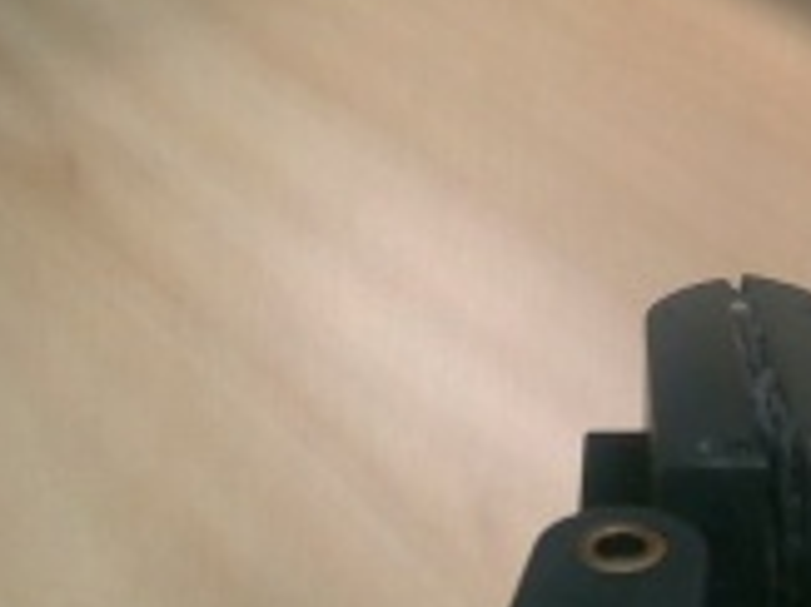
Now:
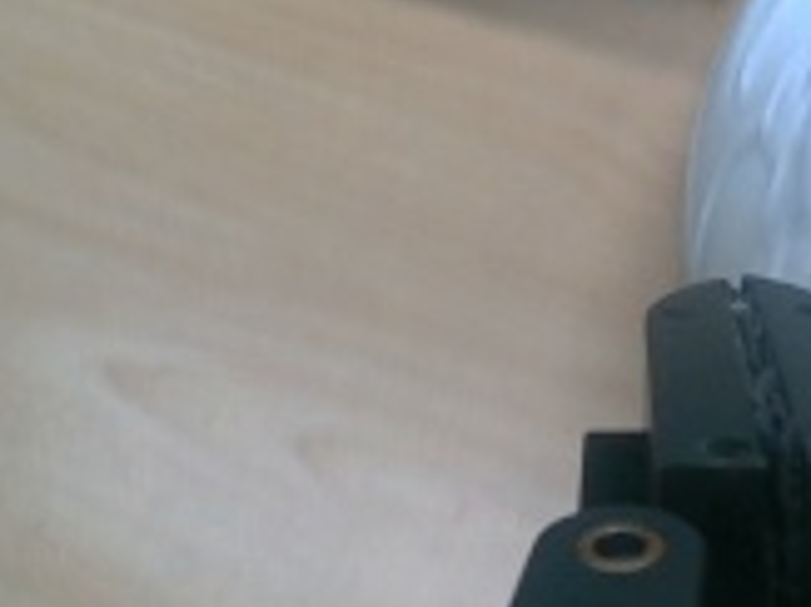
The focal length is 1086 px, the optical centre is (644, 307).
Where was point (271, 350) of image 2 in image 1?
out of view
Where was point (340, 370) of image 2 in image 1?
out of view
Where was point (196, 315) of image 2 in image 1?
out of view
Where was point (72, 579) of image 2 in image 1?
out of view
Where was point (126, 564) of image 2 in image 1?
out of view
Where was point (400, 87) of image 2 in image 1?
out of view
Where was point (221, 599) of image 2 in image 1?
out of view
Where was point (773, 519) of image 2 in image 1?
on the gripper
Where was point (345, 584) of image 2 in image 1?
out of view
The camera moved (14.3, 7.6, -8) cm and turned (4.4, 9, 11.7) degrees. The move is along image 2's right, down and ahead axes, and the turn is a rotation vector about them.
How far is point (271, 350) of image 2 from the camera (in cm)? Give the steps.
In image 1: out of view, so can't triangulate
Depth ≈ 27.5 cm
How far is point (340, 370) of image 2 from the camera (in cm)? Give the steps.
In image 1: out of view, so can't triangulate
Depth ≈ 27.2 cm
